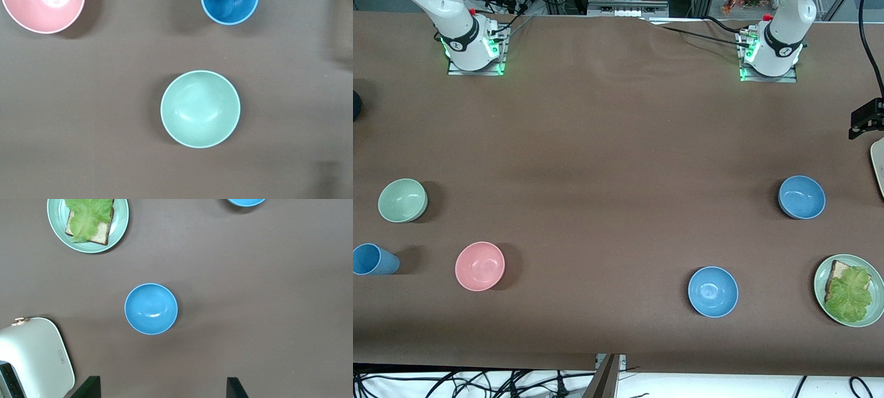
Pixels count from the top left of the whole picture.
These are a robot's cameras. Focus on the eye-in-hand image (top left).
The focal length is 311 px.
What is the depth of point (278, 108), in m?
0.58
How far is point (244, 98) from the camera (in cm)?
57.7
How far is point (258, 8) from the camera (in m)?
0.54
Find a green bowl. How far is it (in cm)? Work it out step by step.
Location: (201, 107)
Endpoints: (160, 109), (240, 109)
Span in pixels = 240 - 160 = 80 px
Real span ≈ 13.9 cm
Distance from the camera = focal length · real span / span in pixels = 311 · 13.9 / 80 = 54.0 cm
